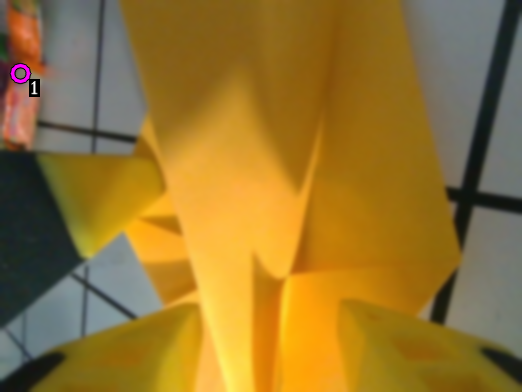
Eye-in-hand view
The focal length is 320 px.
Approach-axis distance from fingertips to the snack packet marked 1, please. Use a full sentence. The along-axis distance from the fingertips to the snack packet marked 1 works out to 16.0 cm.
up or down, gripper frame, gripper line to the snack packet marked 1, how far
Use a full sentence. In the wrist view, the vertical jog that puts the tool tip in line with the snack packet marked 1 is 5.2 cm up.
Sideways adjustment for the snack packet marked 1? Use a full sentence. Compared with the fingertips, the snack packet marked 1 sits off to the side by 16.4 cm to the left.
